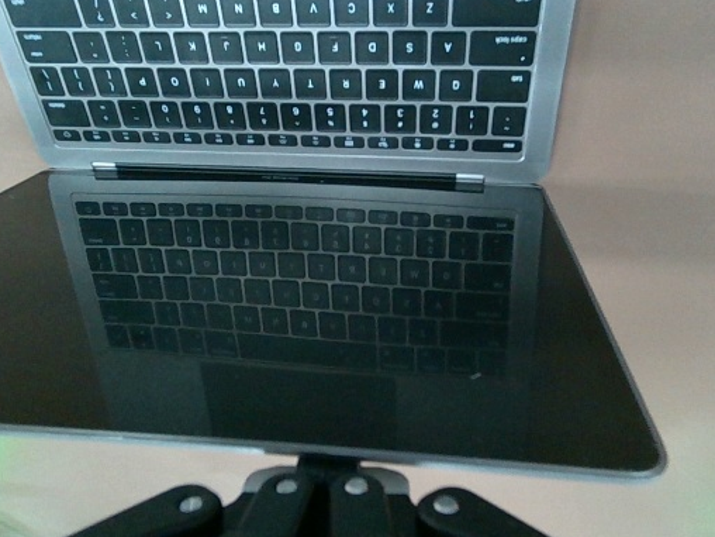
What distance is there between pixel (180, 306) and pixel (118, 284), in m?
~0.034 m
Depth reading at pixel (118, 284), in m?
~0.218 m
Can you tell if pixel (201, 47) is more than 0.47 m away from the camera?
No
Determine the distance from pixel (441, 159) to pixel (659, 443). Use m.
~0.193 m
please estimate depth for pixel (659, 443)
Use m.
~0.139 m
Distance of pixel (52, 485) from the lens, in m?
~0.580 m
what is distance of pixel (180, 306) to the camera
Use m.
~0.203 m
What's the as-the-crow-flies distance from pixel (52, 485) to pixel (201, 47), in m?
~0.511 m
